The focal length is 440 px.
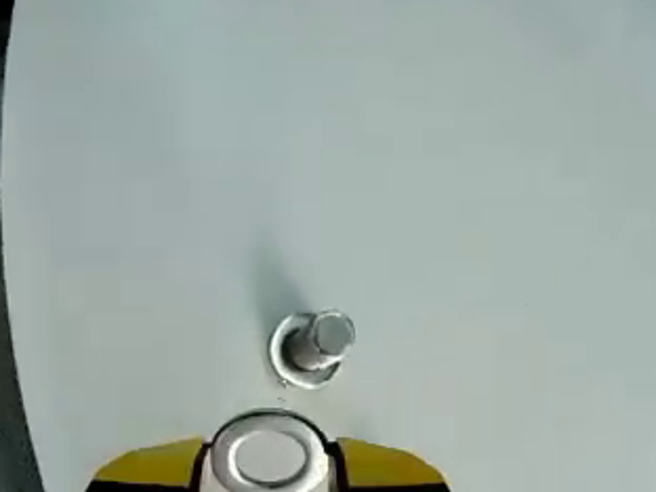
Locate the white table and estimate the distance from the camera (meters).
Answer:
(472, 123), 0.309 meters

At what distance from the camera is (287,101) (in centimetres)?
28.0

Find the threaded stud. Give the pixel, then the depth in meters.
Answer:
(316, 339), 0.164 meters

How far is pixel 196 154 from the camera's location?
0.832ft

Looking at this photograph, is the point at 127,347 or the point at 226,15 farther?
the point at 226,15

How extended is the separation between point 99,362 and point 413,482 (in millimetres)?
182

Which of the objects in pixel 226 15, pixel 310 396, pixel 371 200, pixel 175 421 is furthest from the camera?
pixel 226 15

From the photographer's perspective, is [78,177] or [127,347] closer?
[127,347]

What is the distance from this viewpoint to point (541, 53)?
36.7 cm

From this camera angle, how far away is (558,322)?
0.891 ft

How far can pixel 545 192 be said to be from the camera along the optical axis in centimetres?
30.5

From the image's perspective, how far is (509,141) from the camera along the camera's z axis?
313 mm

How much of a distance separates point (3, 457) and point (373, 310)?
0.762ft

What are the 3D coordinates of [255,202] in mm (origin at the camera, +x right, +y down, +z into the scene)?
(-41, -25, 251)

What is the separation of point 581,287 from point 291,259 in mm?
211

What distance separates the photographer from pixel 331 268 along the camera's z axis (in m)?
0.248

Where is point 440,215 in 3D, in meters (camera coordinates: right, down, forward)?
(0.071, -0.019, 0.276)

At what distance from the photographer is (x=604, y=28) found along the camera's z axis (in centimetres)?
43.3

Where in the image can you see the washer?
[265, 455]

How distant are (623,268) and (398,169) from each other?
208 mm
